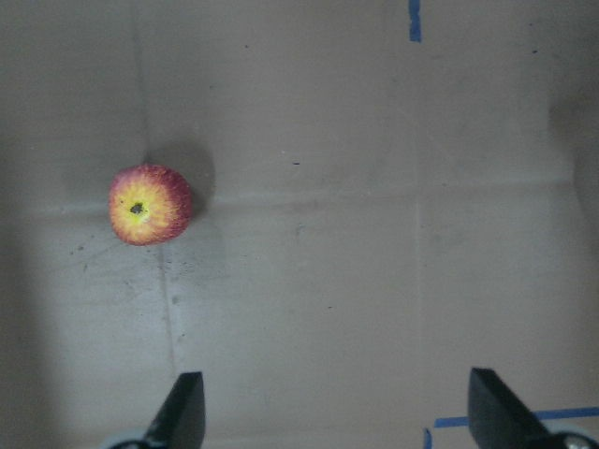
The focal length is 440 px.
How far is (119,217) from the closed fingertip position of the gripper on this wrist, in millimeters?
251

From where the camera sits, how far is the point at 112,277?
416mm

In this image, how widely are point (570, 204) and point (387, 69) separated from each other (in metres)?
0.216

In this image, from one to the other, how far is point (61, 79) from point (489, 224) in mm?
417

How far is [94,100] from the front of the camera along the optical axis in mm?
395

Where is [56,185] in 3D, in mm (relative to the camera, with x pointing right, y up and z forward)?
(-228, 36, 404)

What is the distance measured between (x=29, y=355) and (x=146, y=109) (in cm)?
26.7

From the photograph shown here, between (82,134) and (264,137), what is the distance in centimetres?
16.6

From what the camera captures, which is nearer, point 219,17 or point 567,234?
point 219,17

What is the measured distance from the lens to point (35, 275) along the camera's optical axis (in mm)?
415

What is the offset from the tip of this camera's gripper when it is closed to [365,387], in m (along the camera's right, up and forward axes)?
(0.052, -0.105, 0.273)

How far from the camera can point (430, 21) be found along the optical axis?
0.390 m

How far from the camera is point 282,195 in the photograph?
408 mm

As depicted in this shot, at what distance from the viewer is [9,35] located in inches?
15.23

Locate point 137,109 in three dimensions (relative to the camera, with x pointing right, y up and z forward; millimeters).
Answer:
(-150, 105, 397)

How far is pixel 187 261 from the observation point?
415mm

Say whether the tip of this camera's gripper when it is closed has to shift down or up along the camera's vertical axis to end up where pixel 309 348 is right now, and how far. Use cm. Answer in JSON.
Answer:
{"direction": "down", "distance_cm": 6.4}

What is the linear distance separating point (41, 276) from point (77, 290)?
0.118 feet

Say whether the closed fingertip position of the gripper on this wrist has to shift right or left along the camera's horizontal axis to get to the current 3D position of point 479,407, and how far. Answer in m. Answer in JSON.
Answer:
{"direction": "right", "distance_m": 0.044}

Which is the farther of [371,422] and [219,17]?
[371,422]

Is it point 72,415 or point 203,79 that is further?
point 72,415

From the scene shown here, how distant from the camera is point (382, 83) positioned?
0.397 m

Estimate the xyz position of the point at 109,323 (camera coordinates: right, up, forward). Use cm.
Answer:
(-18.5, -9.6, 42.1)

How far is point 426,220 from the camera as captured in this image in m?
0.413

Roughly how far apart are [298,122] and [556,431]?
1.334ft
